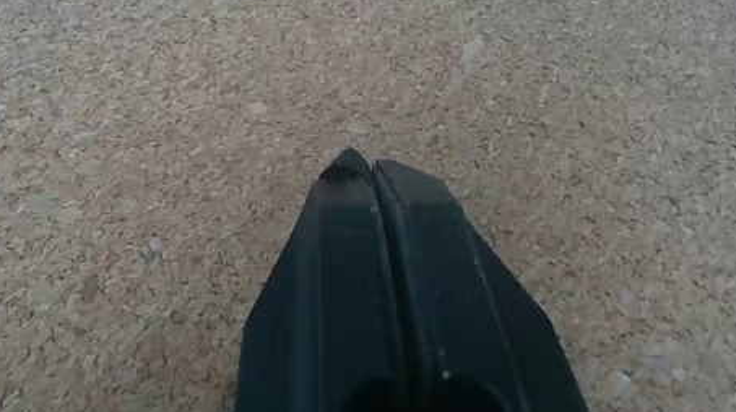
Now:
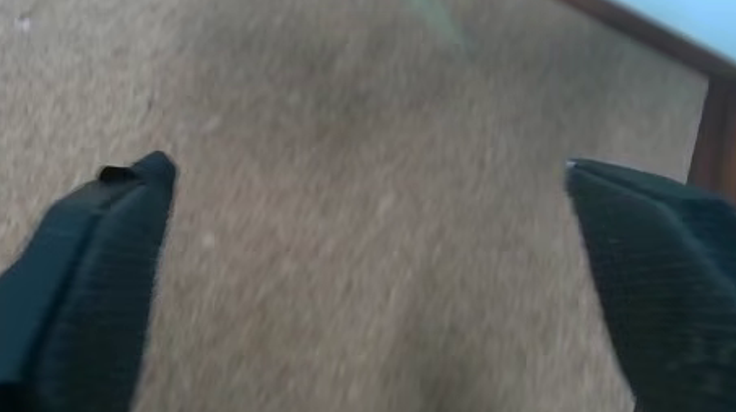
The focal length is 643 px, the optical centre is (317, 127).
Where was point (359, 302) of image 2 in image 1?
[448, 159]
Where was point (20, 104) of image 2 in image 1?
[43, 1]
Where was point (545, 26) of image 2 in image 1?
out of view
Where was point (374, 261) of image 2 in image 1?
[463, 114]
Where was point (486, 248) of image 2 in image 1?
[606, 87]
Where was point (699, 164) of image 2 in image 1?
out of view
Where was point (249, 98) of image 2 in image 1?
out of view
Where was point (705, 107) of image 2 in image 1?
out of view
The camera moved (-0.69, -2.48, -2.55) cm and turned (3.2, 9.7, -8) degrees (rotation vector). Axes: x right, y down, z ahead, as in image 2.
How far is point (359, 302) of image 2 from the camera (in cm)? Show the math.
Same point in image 1: (448, 159)
Lens distortion: small
With the camera's turn undone = (448, 159) rotated by (-3.2, -9.7, 8) degrees = (330, 204)
Disparity in y = 204 - 302 = -98 px
Pixels from centre = 204 - 127 = 77 px
Depth = (focal length * move down - pixels from centre * move ahead) / disparity = (643 * (-2.48) - 77 * (-2.55)) / (-98) = (-1594.64 - (-196.35)) / (-98) = -1398.29 / (-98) = 14.3 cm
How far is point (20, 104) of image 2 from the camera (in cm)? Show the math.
Same point in image 1: (43, 1)
Lens distortion: small
With the camera's turn undone = (43, 1) rotated by (-3.2, -9.7, 8) degrees = (-72, -19)
Disparity in y = -19 - 104 = -123 px
Pixels from centre = -19 - 127 = -146 px
Depth = (focal length * move down - pixels from centre * move ahead) / disparity = (643 * (-2.48) - (-146) * (-2.55)) / (-123) = (-1594.64 - 372.3) / (-123) = -1966.94 / (-123) = 16.0 cm
